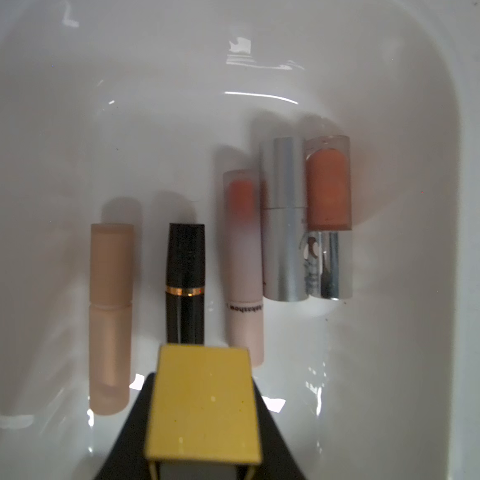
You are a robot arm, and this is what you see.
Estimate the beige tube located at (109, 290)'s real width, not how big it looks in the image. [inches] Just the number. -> 0.8
